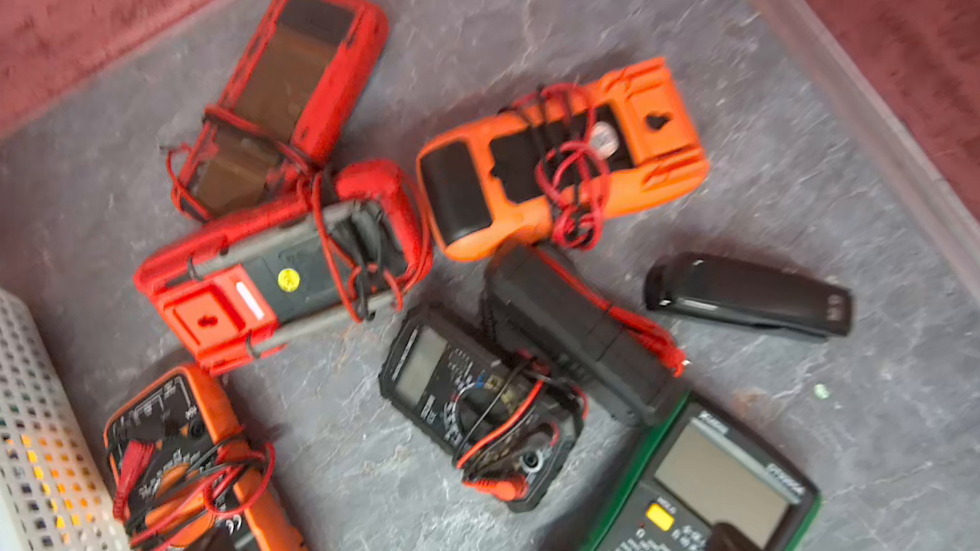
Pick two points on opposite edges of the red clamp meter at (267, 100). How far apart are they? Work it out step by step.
True span ≈ 8.5 cm
Edge pixels: (231, 77), (334, 145)
Span in pixels = √((334 - 231)² + (145 - 77)²) = 123 px
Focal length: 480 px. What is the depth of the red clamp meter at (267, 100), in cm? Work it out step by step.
Depth = focal length · true span / span in pixels = 480 · 8.5 / 123 = 33.2 cm
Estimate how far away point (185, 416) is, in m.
0.304
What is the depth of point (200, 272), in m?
0.272
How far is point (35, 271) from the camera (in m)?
0.388
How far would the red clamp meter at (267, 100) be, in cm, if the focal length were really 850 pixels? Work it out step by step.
Depth = focal length · true span / span in pixels = 850 · 8.5 / 123 = 58.7 cm
